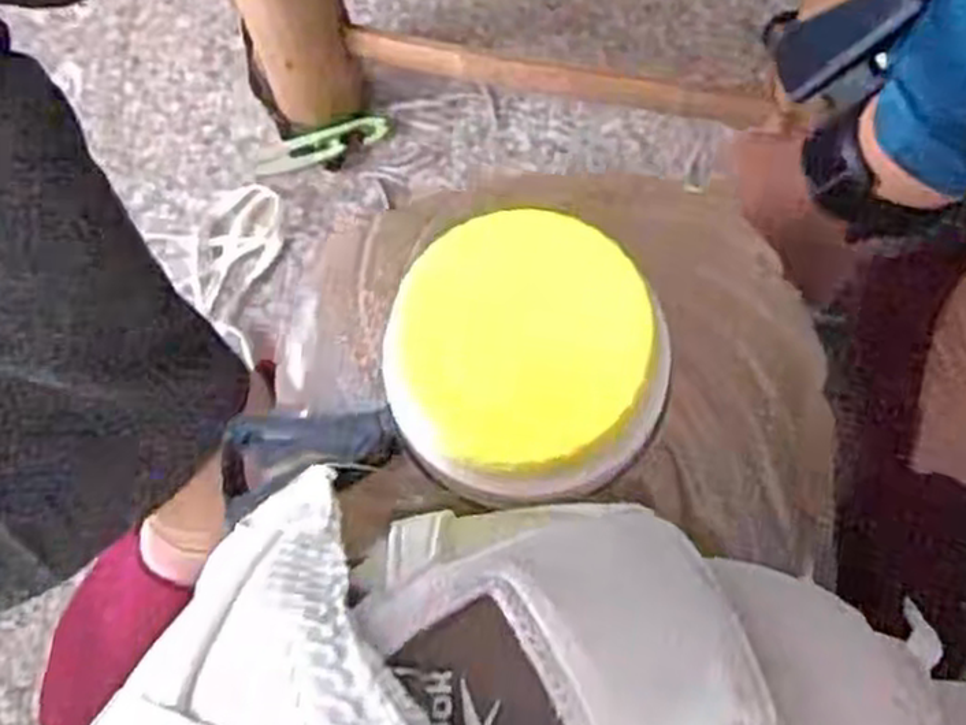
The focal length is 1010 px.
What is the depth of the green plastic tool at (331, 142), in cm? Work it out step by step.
Opposite edges: (254, 168), (390, 123)
Actual size across the line of sight ~ 10.1 cm
Size in the image = sqrt((390 - 254)**2 + (168 - 123)**2) = 143 px
Depth = focal length * actual size / size in the image = 1010 * 10.1 / 143 = 71.3 cm
